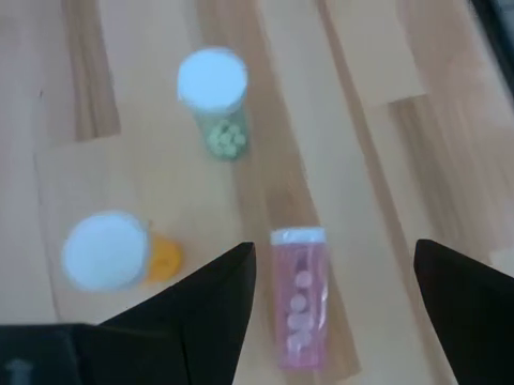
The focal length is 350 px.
### quick one: does the white cap at 107,249 move right or left to get to the pink bottle? Return JSON.
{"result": "right"}

### To get to the white cap at 107,249, which way along the depth axis does the pink bottle move, closer to the camera or farther from it? Return JSON.
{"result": "closer"}

